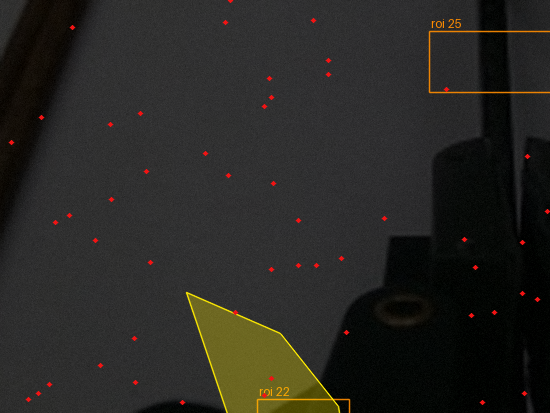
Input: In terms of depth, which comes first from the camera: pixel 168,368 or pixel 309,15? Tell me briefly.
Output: Pixel 168,368 is closest.
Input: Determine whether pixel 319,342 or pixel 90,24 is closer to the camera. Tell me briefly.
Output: Pixel 319,342, I think.
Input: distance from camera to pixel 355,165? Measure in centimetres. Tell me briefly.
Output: About 13.9 cm from the camera.
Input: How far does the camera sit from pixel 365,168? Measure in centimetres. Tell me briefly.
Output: About 13.8 cm.
